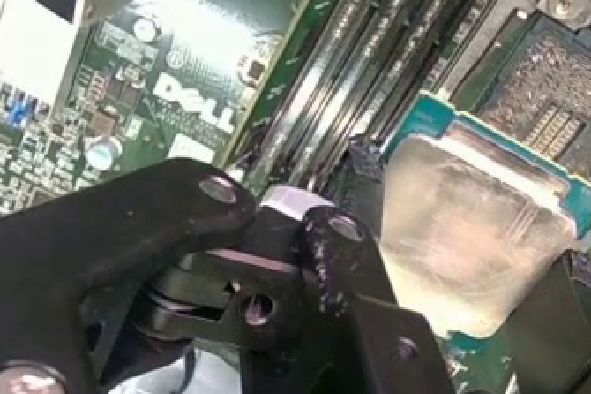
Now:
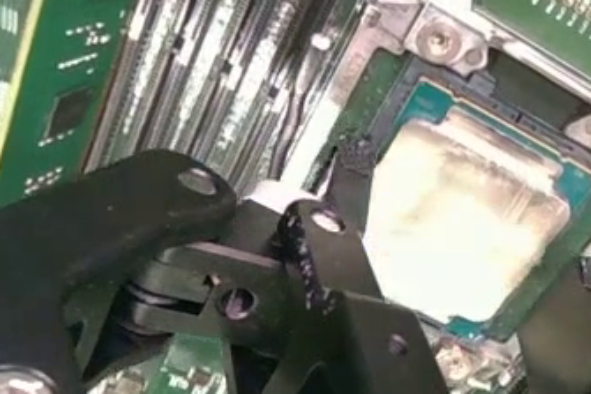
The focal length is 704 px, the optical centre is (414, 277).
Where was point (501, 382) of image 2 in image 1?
hidden
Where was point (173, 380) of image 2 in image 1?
hidden
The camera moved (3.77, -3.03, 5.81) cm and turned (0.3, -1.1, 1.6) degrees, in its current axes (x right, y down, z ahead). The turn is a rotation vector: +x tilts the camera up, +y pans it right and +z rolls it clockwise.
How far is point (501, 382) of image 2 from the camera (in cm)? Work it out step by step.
Match in image 1: hidden, so can't triangulate
Depth by eye ~ 18.8 cm
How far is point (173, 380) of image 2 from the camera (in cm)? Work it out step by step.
Match in image 1: hidden, so can't triangulate
Depth by eye ~ 19.6 cm
